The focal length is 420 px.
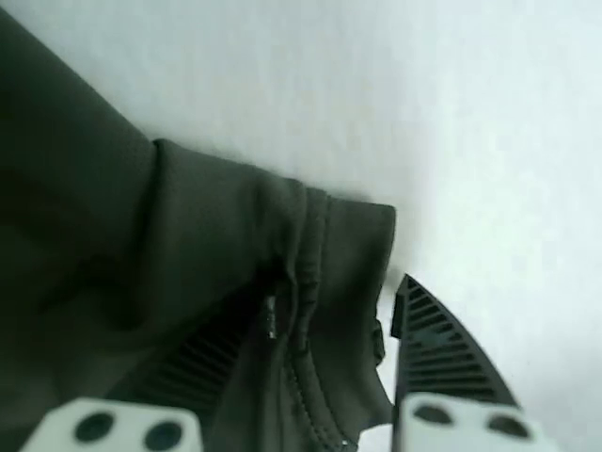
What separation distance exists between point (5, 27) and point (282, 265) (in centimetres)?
8.2

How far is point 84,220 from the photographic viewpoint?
0.345 ft

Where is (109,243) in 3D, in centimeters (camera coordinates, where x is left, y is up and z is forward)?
(5.1, -0.4, 10.9)

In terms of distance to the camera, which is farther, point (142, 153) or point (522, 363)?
point (522, 363)

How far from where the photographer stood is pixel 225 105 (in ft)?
0.34

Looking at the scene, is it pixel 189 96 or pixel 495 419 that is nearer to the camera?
pixel 495 419

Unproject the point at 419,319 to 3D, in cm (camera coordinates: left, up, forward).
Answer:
(-2.7, -2.3, 10.4)

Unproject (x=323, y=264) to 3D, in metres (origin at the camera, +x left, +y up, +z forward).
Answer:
(-0.003, -0.010, 0.114)

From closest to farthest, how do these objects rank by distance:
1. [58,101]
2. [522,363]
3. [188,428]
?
[188,428] < [58,101] < [522,363]

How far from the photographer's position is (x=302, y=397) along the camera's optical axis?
122 mm

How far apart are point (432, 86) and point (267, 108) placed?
40 millimetres

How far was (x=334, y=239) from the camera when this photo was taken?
11.3cm

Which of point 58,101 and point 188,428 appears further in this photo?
point 58,101

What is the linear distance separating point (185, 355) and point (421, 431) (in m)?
0.05

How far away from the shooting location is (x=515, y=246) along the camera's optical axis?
0.389 ft

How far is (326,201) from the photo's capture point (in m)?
0.11

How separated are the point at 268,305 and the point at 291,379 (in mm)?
23

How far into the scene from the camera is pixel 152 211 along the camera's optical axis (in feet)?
0.34

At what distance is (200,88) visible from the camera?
0.10 meters

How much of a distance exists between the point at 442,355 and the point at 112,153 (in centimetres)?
8.9

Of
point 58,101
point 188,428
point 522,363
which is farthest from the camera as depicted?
point 522,363

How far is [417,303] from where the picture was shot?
0.11m

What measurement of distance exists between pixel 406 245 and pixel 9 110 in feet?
0.33
